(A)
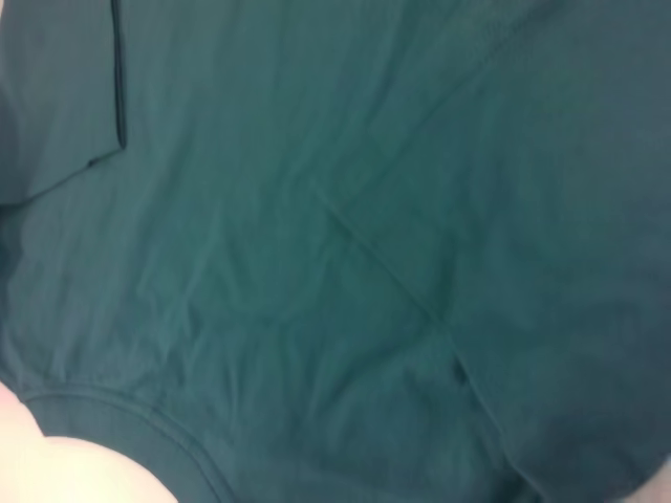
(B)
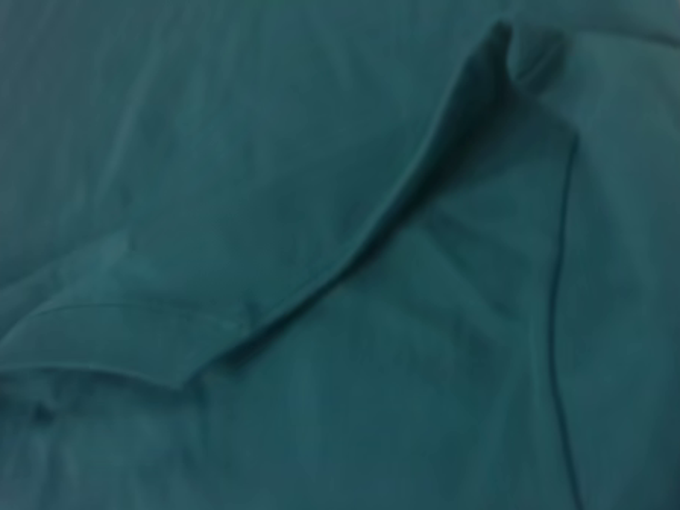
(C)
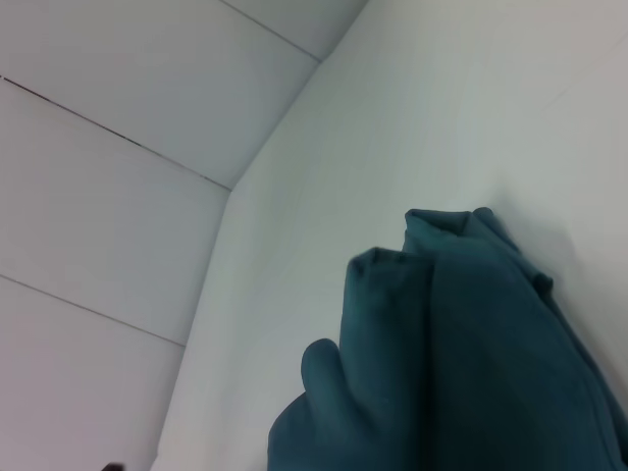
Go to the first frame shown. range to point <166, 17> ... 13.8 inches
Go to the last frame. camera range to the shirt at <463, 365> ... 12.5 inches
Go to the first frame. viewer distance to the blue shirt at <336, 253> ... 10.3 inches
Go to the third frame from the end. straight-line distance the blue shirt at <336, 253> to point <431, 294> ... 1.8 inches
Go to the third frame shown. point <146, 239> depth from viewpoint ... 46.2 inches
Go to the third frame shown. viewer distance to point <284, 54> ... 41.8 inches
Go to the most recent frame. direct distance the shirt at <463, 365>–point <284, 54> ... 33.2 inches
